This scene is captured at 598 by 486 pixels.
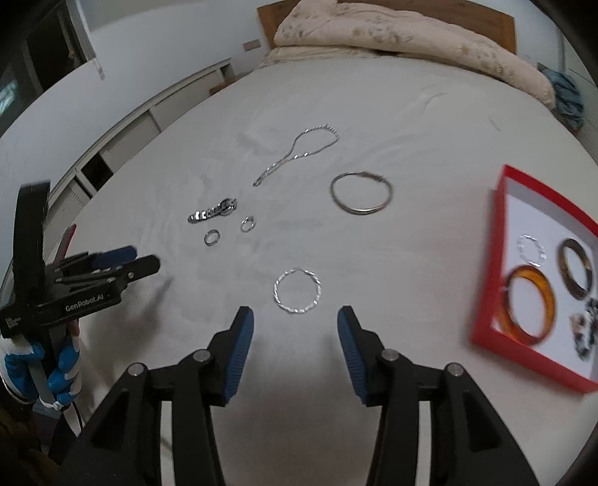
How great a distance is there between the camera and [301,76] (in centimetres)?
66.8

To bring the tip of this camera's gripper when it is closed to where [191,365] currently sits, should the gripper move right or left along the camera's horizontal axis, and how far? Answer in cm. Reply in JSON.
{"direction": "left", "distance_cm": 3.8}

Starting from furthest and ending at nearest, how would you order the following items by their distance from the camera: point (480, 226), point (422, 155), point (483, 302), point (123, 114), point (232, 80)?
point (232, 80) > point (123, 114) > point (422, 155) > point (480, 226) > point (483, 302)

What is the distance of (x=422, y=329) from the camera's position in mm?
144

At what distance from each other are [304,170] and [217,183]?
132 mm

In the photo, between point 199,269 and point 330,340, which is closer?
point 330,340

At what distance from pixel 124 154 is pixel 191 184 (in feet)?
4.106

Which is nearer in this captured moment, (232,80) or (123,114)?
(123,114)

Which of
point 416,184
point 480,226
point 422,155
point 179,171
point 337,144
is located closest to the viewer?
point 480,226

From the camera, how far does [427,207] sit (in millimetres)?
205

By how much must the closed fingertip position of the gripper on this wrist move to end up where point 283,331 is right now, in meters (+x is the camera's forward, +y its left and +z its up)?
(0.041, 0.010, -0.024)

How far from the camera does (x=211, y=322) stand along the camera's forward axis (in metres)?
0.188

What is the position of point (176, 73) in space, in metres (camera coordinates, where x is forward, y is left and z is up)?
(1.094, 0.848, 1.269)

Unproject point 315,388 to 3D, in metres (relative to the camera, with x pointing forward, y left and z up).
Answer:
(0.139, -0.014, -0.095)

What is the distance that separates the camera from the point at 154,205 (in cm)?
33.5

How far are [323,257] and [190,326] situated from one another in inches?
5.47

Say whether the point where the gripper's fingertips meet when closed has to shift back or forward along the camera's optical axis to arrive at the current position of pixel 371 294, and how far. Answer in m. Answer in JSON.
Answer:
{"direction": "forward", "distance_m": 0.041}

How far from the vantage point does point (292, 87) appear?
0.573 meters

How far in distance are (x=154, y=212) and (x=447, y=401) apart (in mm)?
408

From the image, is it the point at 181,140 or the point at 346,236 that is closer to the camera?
the point at 346,236

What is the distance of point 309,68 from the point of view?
762 mm

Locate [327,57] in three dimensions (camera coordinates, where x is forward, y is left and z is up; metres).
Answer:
(0.907, -0.173, 1.062)

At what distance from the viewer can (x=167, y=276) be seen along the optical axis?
0.233m

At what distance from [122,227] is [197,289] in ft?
0.869

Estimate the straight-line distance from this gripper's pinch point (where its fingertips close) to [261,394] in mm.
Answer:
74

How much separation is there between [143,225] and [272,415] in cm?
33.1

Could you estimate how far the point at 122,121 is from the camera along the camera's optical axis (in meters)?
0.919
